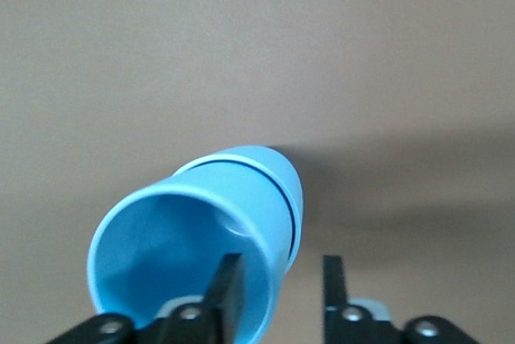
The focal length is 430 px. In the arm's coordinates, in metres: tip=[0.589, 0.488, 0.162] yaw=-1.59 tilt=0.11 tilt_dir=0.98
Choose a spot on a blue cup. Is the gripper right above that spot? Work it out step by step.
Blue cup: pixel (234, 201)
Spot straight below the gripper: (292, 259)
Error right in the image ≈ -0.022 m
Error up in the image ≈ 0.029 m
Image right, in the arm's axes = (cos(yaw), sin(yaw)) = (cos(-1.59), sin(-1.59)) = (-0.019, -1.000)
Image up, in the arm's axes = (-sin(yaw), cos(yaw)) = (1.000, -0.019)
Move = error right * image right + error up * image up = -0.022 * (-0.019, -1.000) + 0.029 * (1.000, -0.019) = (0.029, 0.021) m
New position = tip + move = (0.589, 0.488) + (0.029, 0.021) = (0.618, 0.509) m
Length of the move = sqrt(0.029^2 + 0.021^2) = 0.036 m
Lined up (within 0.02 m)? 0.036 >= 0.02, so no
